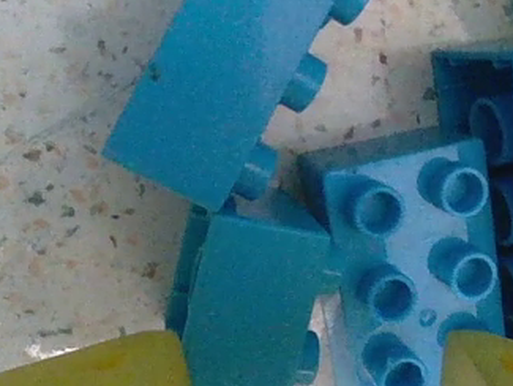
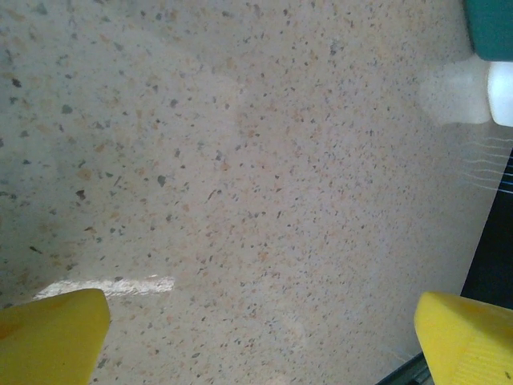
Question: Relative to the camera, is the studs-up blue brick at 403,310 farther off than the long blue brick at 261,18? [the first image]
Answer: Yes.

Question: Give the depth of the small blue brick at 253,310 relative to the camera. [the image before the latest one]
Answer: Around 9.6 cm.

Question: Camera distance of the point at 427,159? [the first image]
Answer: Around 10.6 cm.

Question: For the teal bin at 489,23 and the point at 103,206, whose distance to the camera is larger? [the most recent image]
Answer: The teal bin at 489,23.

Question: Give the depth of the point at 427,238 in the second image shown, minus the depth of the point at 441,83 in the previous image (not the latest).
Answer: 25.3 cm.

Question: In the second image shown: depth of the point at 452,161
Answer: Around 36.6 cm.

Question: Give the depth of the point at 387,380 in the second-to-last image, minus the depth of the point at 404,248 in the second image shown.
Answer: -21.1 cm.

